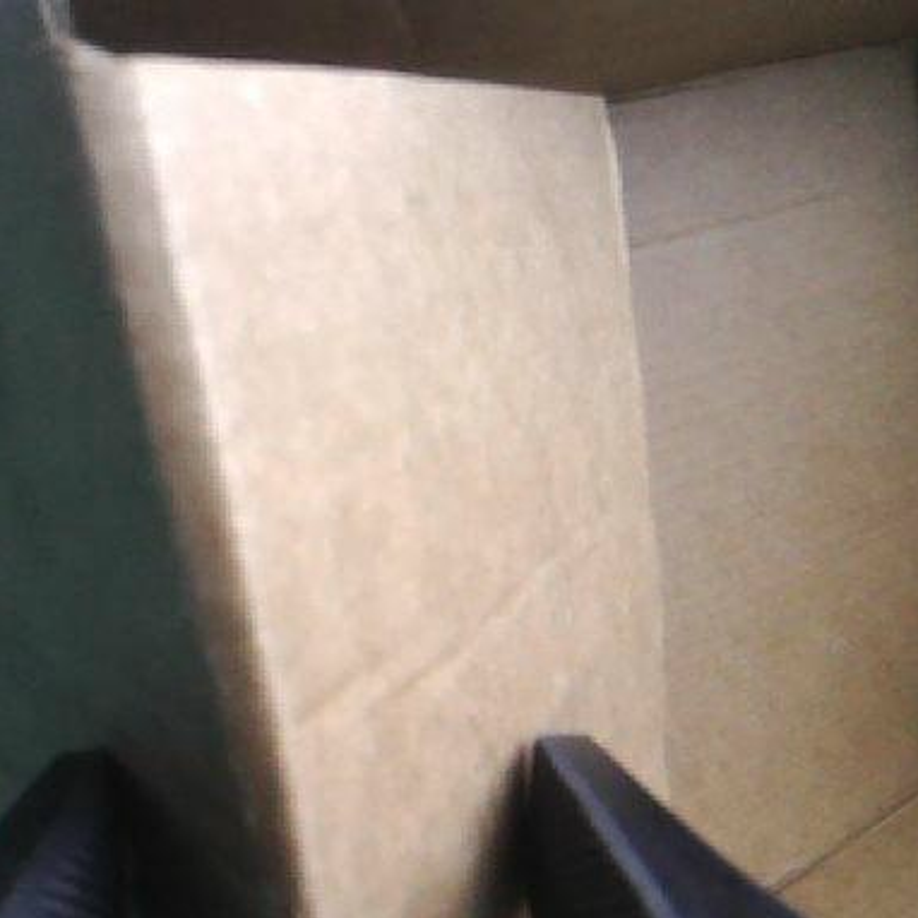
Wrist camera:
Is the thick folded board near (x=397, y=433) inside 6.6 cm of the manipulator's finger tips? Return a boolean.
=> true
